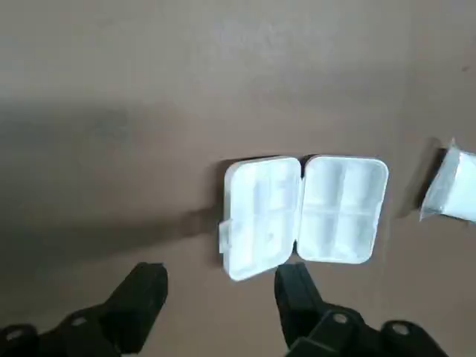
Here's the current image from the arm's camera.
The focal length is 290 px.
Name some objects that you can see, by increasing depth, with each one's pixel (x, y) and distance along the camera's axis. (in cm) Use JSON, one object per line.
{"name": "white plastic pill box", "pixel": [332, 213], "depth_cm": 28.3}
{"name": "white plastic packet", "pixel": [452, 192], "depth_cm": 31.1}

